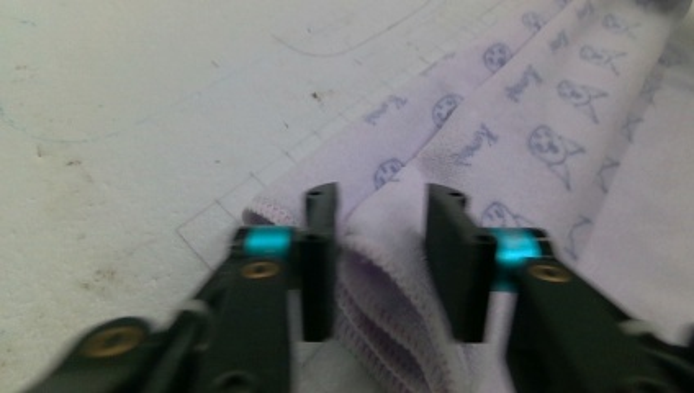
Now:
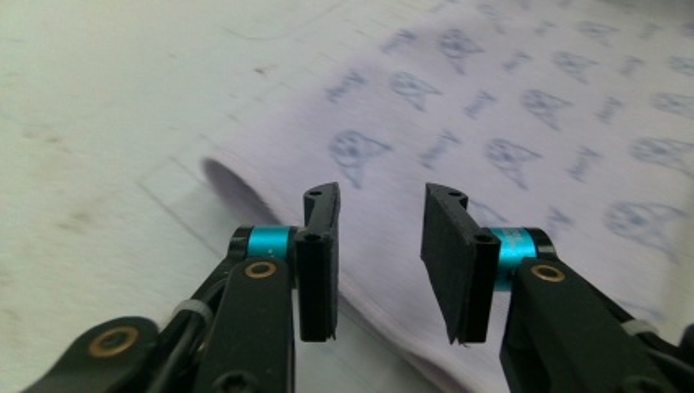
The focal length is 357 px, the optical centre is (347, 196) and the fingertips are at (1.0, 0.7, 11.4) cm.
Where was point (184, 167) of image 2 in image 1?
[231, 215]
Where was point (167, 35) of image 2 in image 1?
[209, 36]
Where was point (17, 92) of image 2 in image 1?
[28, 93]
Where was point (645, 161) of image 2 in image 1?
out of view
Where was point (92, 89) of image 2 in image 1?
[120, 98]
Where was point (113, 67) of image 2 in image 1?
[145, 72]
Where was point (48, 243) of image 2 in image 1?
[65, 308]
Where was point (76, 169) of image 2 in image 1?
[100, 206]
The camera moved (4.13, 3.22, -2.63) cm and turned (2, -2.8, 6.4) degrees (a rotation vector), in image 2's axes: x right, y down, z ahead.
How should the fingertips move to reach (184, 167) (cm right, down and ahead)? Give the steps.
Match in image 1: (231, 215)
Lens distortion: small
With the camera's turn undone = (231, 215) rotated by (-2, 2.8, -6.4) degrees = (253, 239)
Disparity in y = 239 - 167 = 72 px
Pixels from centre = 239 - 196 = 43 px
Depth = (focal length × move down - pixels from centre × move ahead) / disparity = (357 × 3.22 - 43 × (-2.63)) / 72 = (1149.54 - (-113.09)) / 72 = 1262.63 / 72 = 17.5 cm
Right of the camera = (x - centre x) × depth / focal length = (184 - 347) × 17.5 / 357 = -8.0 cm
Down from the camera = (y - centre y) × depth / focal length = (167 - 196) × 17.5 / 357 = -1.4 cm
Offset = (right, down, depth) - fingertips = (-8.0, -1.4, 17.5) - (1.0, 0.7, 11.4) = (-9.0, -2.1, 6.1) cm
Between the fingers? no
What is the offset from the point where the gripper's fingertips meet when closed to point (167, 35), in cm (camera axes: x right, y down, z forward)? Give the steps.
Match in image 1: (209, 36)
Lens distortion: small
With the camera's turn undone = (209, 36) rotated by (-2, 2.8, -6.4) degrees = (215, 68)
Disparity in x = 215 - 167 = 48 px
Pixels from centre = 215 - 347 = -132 px
Depth = (focal length × move right - pixels from centre × move ahead) / disparity = (357 × 4.13 - (-132) × (-2.63)) / 48 = (1474.41 - 347.16) / 48 = 1127.25 / 48 = 23.5 cm
Right of the camera ≈ -12.0 cm
Down from the camera ≈ -10.8 cm
Offset = (right, down, depth) - fingertips = (-12.0, -10.8, 23.5) - (1.0, 0.7, 11.4) = (-13.0, -11.5, 12.1) cm
Between the fingers? no
